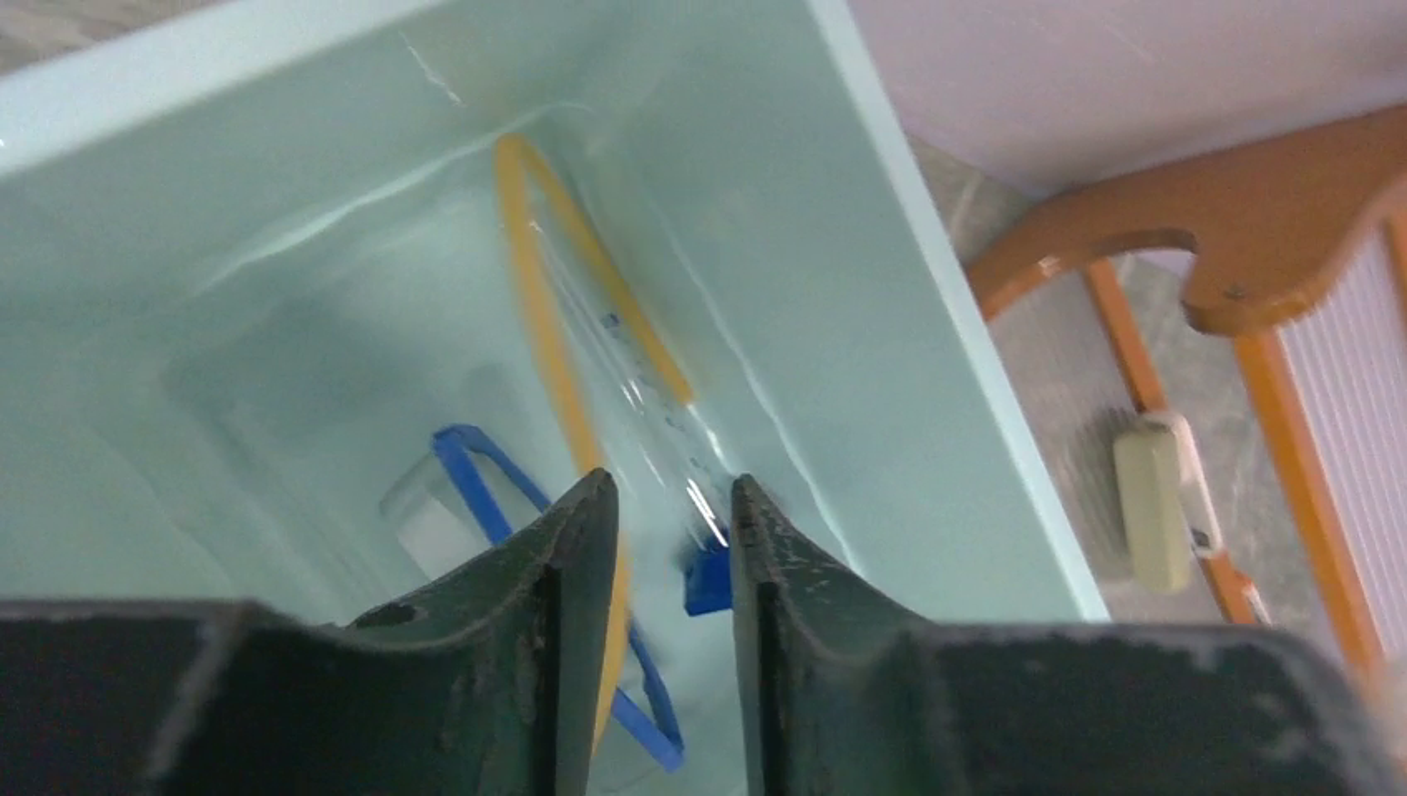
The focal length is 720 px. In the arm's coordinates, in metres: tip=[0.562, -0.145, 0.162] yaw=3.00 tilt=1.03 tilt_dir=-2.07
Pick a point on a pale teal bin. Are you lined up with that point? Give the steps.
Pale teal bin: at (256, 314)
Spot straight below the gripper: (501, 460)
Error right in the picture ~ -0.082 m
Error up in the picture ~ 0.048 m
Picture right, in the arm's axes = (cos(yaw), sin(yaw)) = (cos(3.00), sin(3.00)) = (-0.990, 0.141)
Picture up, in the arm's axes = (-sin(yaw), cos(yaw)) = (-0.141, -0.990)
Move = error right * picture right + error up * picture up = -0.082 * (-0.990, 0.141) + 0.048 * (-0.141, -0.990) = (0.074, -0.059) m
Goal = tip + move = (0.562, -0.145) + (0.074, -0.059) = (0.636, -0.204) m
Length of the move = sqrt(0.074**2 + (-0.059)**2) = 0.095 m
Lined up (within 0.02 m)? 0.095 >= 0.02, so no
